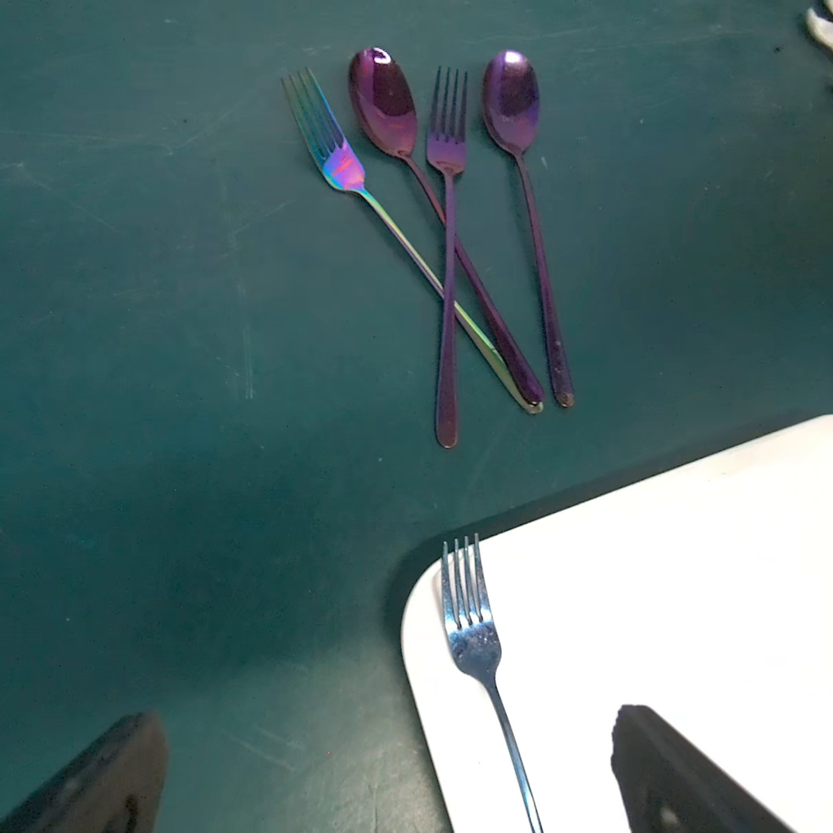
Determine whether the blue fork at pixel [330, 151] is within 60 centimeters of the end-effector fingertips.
yes
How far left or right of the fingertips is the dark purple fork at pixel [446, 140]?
right 3.2 centimeters
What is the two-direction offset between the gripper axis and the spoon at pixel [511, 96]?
right 7.1 centimeters, then up 12.7 centimeters
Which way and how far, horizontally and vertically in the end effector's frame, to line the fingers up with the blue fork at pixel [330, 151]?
left 3.4 centimeters, then up 9.9 centimeters
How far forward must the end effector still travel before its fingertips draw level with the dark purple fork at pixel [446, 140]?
approximately 24.9 centimeters
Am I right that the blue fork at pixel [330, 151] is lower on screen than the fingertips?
no
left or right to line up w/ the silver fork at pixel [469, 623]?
right
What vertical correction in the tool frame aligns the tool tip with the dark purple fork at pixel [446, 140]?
up 10.5 centimeters
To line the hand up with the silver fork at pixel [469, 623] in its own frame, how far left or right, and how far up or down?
right 3.4 centimeters, then down 7.7 centimeters
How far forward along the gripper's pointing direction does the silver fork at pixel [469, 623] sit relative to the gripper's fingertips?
approximately 8.4 centimeters
